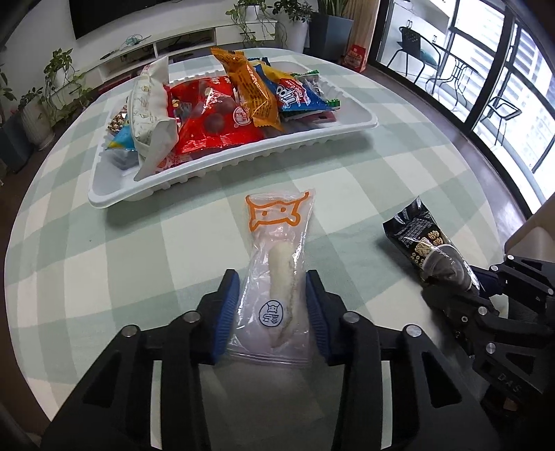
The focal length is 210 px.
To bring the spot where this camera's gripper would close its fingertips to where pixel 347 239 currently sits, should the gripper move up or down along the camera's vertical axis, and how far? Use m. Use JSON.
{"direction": "up", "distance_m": 0.023}

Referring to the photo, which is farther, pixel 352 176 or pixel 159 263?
pixel 352 176

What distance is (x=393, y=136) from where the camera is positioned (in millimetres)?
218

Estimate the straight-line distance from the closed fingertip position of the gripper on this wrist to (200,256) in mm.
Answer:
47

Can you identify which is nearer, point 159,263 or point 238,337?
point 238,337

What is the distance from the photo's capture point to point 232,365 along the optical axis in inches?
3.94

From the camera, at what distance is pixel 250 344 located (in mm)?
105

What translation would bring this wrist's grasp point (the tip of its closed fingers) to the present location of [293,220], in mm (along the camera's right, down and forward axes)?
(16, -36, 13)

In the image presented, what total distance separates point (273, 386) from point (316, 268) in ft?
0.256

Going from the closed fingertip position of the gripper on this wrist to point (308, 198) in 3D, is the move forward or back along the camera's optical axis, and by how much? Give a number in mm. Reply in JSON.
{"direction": "forward", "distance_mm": 26}

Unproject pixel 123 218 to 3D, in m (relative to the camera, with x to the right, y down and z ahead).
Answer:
(-0.120, -0.003, 0.145)

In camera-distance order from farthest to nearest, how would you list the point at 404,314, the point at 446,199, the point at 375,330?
the point at 446,199 > the point at 404,314 > the point at 375,330

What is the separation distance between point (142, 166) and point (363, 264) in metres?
0.169

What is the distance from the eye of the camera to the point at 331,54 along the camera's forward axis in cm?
159.9

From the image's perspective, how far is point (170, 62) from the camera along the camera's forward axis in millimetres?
1306

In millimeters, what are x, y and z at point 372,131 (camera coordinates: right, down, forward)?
(121, -108, 219)

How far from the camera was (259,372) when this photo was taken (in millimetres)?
98

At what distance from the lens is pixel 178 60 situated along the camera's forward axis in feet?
4.361

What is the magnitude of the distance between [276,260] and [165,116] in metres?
0.154

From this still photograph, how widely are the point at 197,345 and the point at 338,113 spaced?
25.5 cm

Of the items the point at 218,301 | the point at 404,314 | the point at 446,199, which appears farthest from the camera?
the point at 446,199

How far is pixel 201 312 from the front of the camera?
0.261 ft

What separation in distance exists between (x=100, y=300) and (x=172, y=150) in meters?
0.130

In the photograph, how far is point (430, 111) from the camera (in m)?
1.402

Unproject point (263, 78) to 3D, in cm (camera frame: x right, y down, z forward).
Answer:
(-0.7, -14.2, 17.7)

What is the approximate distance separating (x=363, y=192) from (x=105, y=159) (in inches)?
9.19

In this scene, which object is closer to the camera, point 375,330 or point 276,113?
point 375,330
